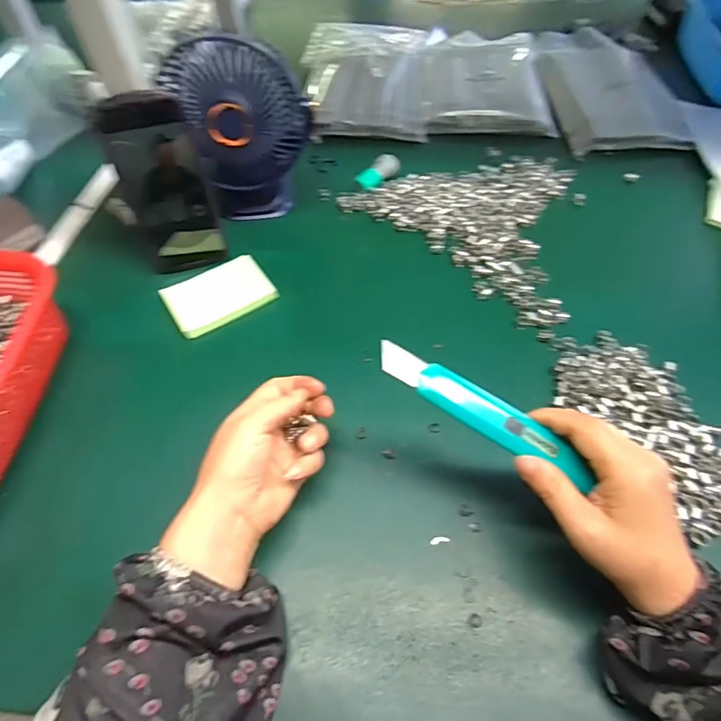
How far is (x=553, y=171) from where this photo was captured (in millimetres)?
609

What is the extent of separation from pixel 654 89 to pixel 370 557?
0.79 m

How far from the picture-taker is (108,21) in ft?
1.20

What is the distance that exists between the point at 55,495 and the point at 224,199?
1.170 ft

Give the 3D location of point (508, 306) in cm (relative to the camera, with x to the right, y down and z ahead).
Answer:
(14.7, -5.4, 46.7)

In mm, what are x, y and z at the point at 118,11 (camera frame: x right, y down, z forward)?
(-191, -276, 372)

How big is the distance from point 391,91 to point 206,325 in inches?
19.14

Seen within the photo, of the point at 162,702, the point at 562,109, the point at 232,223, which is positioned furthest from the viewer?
the point at 562,109

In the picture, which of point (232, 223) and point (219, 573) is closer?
point (219, 573)

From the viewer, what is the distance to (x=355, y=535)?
348mm

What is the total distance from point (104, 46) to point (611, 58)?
2.464 feet

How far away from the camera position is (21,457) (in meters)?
0.38

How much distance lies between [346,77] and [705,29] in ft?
1.84

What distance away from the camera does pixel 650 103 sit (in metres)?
0.68

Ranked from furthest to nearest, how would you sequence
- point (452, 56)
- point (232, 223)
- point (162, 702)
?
point (452, 56) > point (232, 223) > point (162, 702)

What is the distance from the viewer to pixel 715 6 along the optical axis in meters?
0.80

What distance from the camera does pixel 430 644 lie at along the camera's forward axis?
0.30 metres

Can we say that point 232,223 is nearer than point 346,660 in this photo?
No

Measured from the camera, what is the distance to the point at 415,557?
1.090 feet

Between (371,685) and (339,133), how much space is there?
0.65 metres

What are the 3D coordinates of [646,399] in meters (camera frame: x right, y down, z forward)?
(0.241, 0.033, 0.397)

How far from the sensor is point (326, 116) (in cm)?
69.3

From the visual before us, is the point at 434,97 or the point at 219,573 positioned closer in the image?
the point at 219,573
